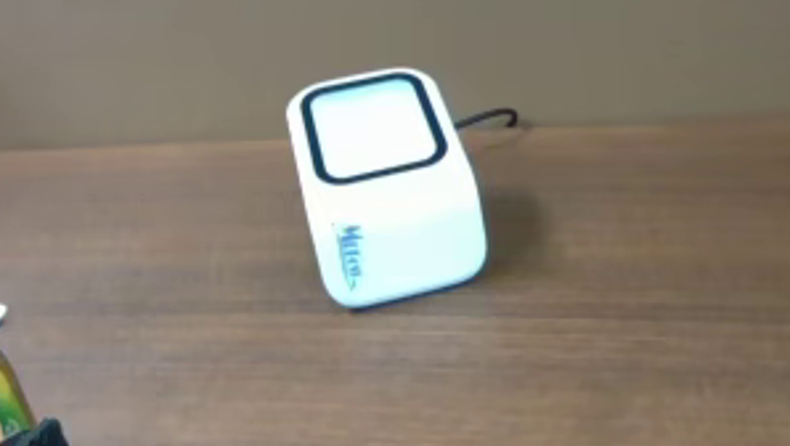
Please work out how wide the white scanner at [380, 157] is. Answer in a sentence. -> The width across the white scanner at [380, 157] works out to 8.6 centimetres.
